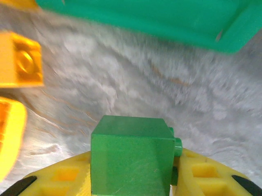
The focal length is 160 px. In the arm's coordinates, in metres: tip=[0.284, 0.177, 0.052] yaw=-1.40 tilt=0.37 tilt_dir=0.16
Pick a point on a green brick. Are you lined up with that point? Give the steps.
Green brick: at (130, 153)
Spot straight below the gripper: (133, 158)
Gap right in the image ≈ -0.001 m
Gap up in the image ≈ 0.012 m
Image right, in the arm's axes = (cos(yaw), sin(yaw)) = (cos(-1.40), sin(-1.40)) = (0.170, -0.985)
Image up, in the arm's axes = (-sin(yaw), cos(yaw)) = (0.985, 0.170)
Move = gap right × image right + gap up × image up = -0.001 × (0.170, -0.985) + 0.012 × (0.985, 0.170) = (0.012, 0.003) m
Goal = tip + move = (0.284, 0.177) + (0.012, 0.003) = (0.296, 0.180) m
Length of the move = √(0.012² + 0.003²) = 0.012 m
Lined up (within 0.02 m)? 0.012 < 0.02, so yes
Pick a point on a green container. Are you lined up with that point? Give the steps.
Green container: at (163, 21)
Spot straight below the gripper: (133, 158)
Gap right in the image ≈ 0.019 m
Gap up in the image ≈ 0.078 m
Image right, in the arm's axes = (cos(yaw), sin(yaw)) = (cos(-1.40), sin(-1.40)) = (0.170, -0.985)
Image up, in the arm's axes = (-sin(yaw), cos(yaw)) = (0.985, 0.170)
Move = gap right × image right + gap up × image up = 0.019 × (0.170, -0.985) + 0.078 × (0.985, 0.170) = (0.080, -0.005) m
Goal = tip + move = (0.284, 0.177) + (0.080, -0.005) = (0.364, 0.172) m
Length of the move = √(0.080² + (-0.005)²) = 0.080 m
Lined up (within 0.02 m)? 0.080 ≥ 0.02, so no
